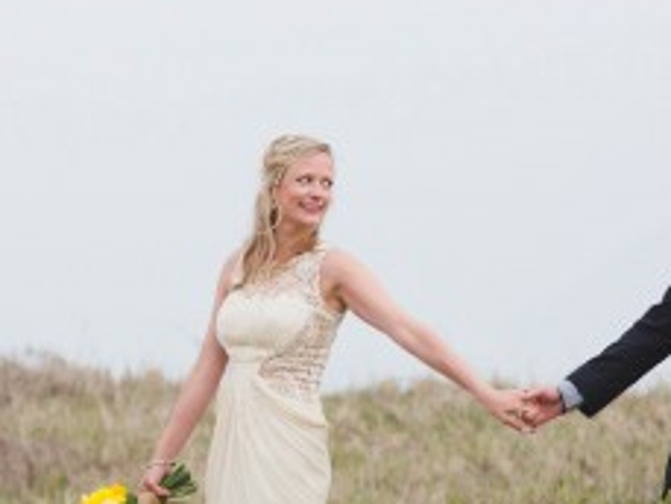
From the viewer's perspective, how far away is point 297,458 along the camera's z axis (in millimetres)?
14607

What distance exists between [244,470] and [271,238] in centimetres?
81

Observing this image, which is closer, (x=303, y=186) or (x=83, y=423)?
(x=303, y=186)

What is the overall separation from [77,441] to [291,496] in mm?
22390

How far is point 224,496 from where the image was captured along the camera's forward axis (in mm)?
14748

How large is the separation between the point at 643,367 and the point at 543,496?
1570 cm

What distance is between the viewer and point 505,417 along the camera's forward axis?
15564mm

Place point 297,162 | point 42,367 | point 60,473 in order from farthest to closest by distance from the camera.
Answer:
point 42,367 > point 60,473 > point 297,162

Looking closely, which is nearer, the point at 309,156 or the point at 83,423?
the point at 309,156

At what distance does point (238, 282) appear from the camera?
1491 cm

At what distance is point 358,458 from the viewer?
3536 cm

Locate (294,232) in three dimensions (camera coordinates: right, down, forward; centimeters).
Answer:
(-14, -7, 1476)

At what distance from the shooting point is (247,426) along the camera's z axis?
1464 cm

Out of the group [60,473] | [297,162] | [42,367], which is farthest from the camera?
[42,367]

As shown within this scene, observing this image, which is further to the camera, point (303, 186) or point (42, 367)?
point (42, 367)

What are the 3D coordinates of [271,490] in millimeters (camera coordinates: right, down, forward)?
(-221, 820, 14600)

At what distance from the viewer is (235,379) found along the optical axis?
48.5ft

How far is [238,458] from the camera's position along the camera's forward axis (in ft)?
48.0

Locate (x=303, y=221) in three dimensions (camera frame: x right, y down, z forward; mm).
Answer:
(-111, -106, 14593)

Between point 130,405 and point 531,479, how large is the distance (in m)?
8.62

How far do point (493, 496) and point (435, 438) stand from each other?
538 cm

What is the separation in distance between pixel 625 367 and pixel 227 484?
4.84 feet

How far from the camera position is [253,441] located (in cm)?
1461
